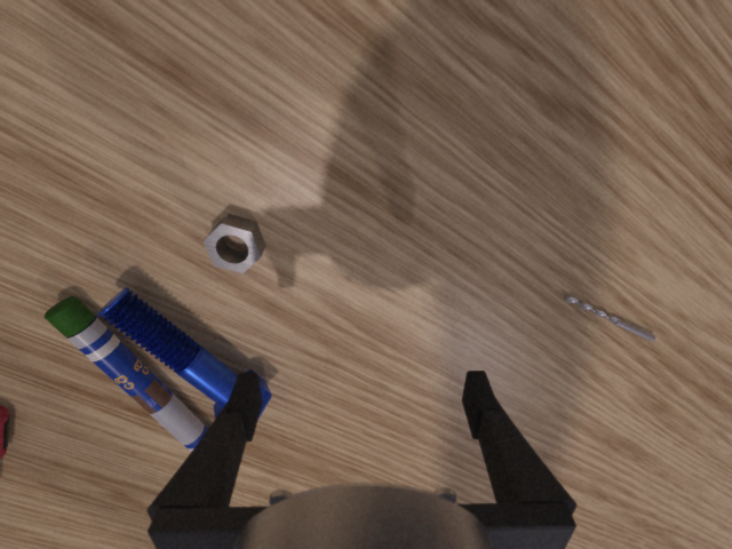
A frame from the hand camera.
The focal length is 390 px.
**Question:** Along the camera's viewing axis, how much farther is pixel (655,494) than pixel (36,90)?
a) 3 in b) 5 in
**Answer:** b) 5 in

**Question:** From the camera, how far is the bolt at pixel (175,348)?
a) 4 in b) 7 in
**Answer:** b) 7 in

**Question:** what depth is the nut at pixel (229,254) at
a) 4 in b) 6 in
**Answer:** b) 6 in

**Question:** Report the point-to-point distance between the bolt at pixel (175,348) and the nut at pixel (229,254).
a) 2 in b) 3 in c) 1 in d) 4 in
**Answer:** a) 2 in

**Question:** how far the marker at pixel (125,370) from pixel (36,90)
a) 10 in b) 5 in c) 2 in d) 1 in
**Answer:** b) 5 in

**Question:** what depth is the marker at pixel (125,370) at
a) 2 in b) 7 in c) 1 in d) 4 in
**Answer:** b) 7 in

